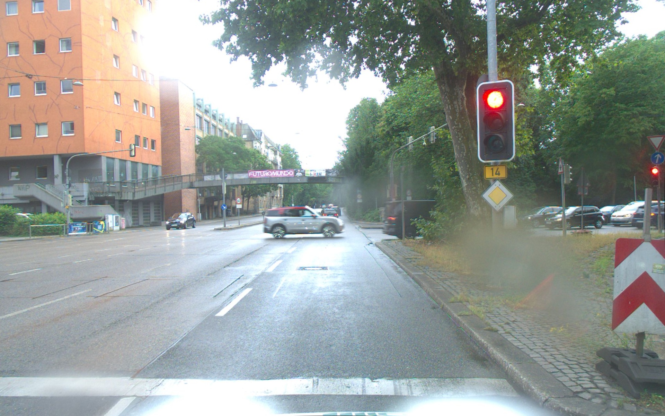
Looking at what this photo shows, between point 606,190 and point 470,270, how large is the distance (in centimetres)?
5850

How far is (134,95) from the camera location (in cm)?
6554

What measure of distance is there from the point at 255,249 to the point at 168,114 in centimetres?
6074

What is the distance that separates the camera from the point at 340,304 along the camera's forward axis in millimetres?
9032

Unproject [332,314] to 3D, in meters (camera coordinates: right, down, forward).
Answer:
(-0.08, 1.55, 8.28)

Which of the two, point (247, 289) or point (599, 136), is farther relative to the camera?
point (599, 136)

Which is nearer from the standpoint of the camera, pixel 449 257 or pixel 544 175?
pixel 449 257

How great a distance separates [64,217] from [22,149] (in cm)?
1375

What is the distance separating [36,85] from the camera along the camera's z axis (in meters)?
56.1

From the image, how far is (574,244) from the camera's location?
1889 cm

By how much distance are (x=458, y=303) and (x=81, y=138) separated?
5465 centimetres

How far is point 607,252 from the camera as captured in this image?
16.7m

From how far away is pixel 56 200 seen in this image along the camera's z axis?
172ft

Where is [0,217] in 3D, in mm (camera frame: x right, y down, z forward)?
(-26427, 985, 43817)

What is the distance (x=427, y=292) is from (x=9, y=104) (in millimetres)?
58716

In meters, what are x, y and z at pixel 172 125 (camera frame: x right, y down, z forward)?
(-22.99, -10.41, 77.55)

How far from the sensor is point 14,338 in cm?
672

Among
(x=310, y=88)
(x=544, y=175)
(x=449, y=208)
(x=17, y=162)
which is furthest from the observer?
(x=544, y=175)

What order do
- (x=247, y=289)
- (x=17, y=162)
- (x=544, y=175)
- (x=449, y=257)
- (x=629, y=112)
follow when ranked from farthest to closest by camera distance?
(x=544, y=175) → (x=17, y=162) → (x=629, y=112) → (x=449, y=257) → (x=247, y=289)

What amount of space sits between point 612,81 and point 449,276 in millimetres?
53811

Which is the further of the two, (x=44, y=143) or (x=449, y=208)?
(x=44, y=143)

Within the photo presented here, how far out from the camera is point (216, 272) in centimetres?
1404

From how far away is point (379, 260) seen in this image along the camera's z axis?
16154 millimetres
